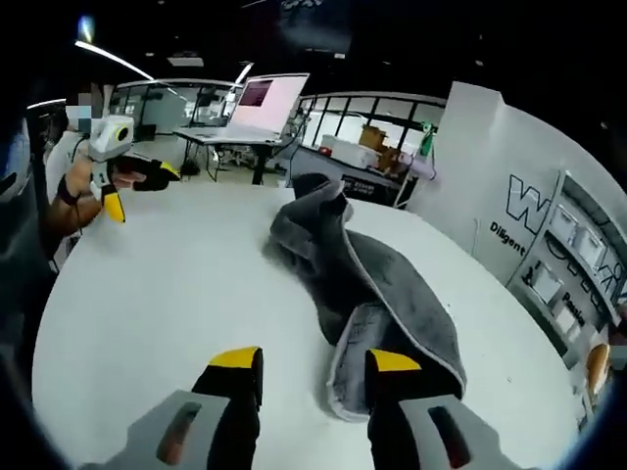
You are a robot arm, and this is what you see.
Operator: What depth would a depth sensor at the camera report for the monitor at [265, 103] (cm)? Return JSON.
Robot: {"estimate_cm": 54.1}
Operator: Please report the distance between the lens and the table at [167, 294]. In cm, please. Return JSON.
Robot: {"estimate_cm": 17.5}
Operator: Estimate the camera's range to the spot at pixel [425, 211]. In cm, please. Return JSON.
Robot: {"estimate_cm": 225.8}
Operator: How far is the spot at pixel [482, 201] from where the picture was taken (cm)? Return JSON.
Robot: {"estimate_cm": 173.1}
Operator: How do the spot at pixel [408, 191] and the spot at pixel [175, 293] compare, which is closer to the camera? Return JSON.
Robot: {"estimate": "spot at pixel [175, 293]"}
